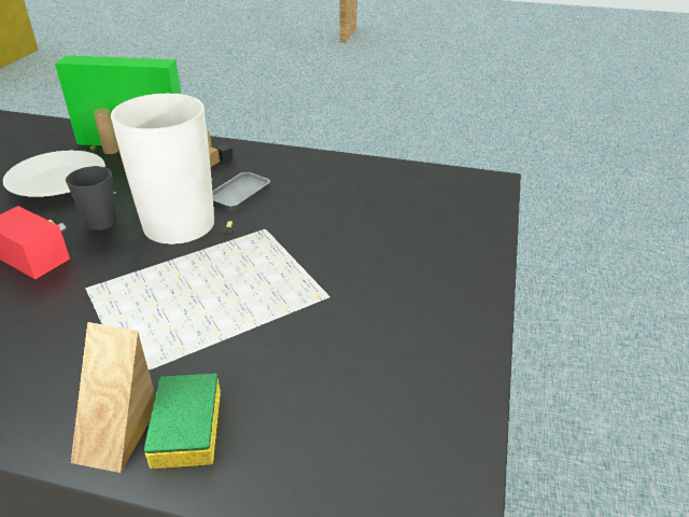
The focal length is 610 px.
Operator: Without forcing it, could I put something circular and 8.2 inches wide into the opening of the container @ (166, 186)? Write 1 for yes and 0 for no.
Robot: 0
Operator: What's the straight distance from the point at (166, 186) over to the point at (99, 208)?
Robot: About 6.0 inches.
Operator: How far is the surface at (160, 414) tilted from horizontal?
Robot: About 0 degrees.
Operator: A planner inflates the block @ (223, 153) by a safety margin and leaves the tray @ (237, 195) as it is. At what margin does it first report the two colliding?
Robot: About 3.1 inches.
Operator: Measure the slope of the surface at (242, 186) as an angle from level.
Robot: About 0 degrees.
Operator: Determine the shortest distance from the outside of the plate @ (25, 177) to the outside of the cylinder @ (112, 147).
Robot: About 1.5 inches.
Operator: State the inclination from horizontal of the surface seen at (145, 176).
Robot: About 88 degrees.
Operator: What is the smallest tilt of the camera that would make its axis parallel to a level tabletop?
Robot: About 37 degrees.
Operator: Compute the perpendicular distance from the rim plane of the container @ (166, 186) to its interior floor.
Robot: About 7.7 inches.
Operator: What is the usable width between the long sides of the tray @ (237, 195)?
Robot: About 2.5 inches.
